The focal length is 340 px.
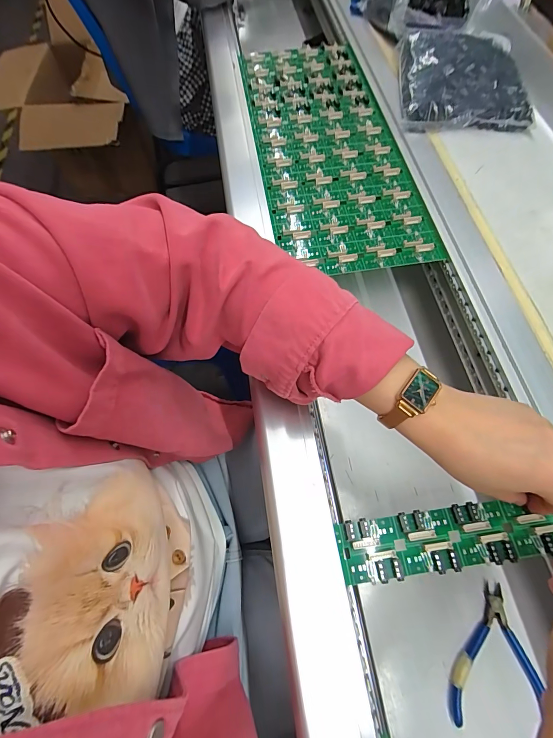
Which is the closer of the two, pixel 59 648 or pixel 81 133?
pixel 59 648

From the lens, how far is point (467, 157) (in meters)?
0.428

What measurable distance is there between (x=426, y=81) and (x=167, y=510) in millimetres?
598

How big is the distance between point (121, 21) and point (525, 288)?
2.929 ft

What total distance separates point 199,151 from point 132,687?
111.7 cm

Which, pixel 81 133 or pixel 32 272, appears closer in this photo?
pixel 32 272

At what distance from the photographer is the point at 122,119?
3.775 feet

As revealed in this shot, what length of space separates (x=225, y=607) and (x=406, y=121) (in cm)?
62.4

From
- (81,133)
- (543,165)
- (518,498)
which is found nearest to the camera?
(518,498)

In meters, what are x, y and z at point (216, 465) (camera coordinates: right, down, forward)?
(-0.077, 0.123, 0.438)

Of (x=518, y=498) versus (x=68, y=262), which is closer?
(x=68, y=262)

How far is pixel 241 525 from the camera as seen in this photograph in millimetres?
461

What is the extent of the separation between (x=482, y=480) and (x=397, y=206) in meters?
0.324

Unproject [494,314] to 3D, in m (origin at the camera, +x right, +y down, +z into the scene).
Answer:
(0.219, -0.054, 0.344)

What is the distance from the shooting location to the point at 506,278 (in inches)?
13.93

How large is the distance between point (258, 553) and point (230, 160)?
3.993 feet

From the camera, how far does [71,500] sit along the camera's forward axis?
0.663ft

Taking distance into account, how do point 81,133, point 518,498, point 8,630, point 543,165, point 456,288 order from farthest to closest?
point 81,133, point 543,165, point 456,288, point 518,498, point 8,630

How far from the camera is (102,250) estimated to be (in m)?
0.189

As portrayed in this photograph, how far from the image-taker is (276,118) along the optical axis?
1.591 ft

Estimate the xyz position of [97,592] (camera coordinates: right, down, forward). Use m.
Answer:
(-0.104, 0.130, 0.200)

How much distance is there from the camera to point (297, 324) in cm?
22.5

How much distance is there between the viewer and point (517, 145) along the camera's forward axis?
1.439ft
